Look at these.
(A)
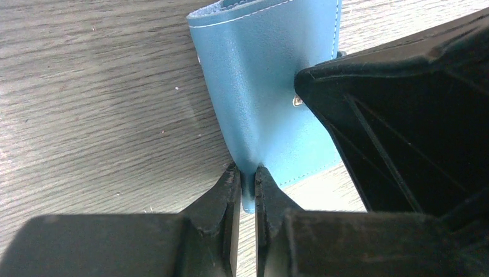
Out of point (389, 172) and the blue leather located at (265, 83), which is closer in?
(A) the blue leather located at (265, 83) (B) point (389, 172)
(B)
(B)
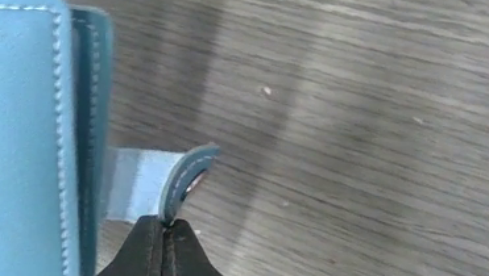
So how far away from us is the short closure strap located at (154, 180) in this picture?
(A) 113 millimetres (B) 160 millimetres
(B)
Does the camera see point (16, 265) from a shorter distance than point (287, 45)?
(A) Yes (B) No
(A)
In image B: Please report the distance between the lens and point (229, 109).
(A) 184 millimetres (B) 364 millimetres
(A)
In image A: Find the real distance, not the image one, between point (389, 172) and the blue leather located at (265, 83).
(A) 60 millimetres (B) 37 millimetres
(A)
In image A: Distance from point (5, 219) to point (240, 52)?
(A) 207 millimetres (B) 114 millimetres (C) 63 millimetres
(B)
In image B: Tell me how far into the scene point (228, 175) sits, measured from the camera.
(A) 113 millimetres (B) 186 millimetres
(B)
